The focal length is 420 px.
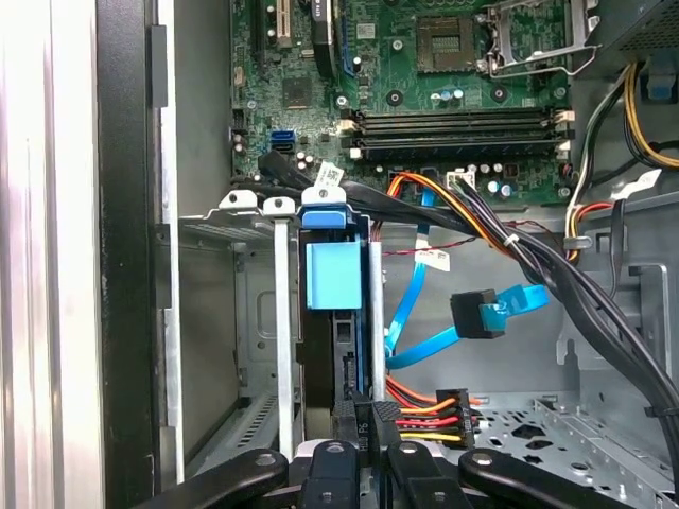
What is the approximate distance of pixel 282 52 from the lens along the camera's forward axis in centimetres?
30.9

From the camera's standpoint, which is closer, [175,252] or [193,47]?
[175,252]

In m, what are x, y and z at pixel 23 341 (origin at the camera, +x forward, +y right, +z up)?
(0.334, -0.251, -0.066)

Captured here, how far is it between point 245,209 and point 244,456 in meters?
0.09

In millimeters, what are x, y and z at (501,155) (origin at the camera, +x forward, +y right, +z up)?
(295, 116, 73)

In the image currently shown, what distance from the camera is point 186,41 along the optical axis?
0.739 ft

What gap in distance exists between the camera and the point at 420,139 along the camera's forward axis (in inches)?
11.57

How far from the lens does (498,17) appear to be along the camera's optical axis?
0.30 meters

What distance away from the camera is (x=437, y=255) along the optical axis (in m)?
0.26

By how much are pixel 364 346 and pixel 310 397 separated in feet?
0.10

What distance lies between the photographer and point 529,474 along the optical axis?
101 millimetres

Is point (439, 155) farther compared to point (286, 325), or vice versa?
point (439, 155)

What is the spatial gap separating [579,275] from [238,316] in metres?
0.23

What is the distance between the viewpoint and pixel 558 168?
29.9 cm

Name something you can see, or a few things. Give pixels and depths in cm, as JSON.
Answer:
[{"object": "motherboard", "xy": [424, 95], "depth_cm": 30.4}, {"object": "disk", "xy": [337, 329], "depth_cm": 17.0}, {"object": "steel drive cage", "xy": [249, 318], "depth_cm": 32.0}]

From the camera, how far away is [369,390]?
0.578 ft

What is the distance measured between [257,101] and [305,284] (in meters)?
0.20

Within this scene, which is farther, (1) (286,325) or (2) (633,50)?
(2) (633,50)
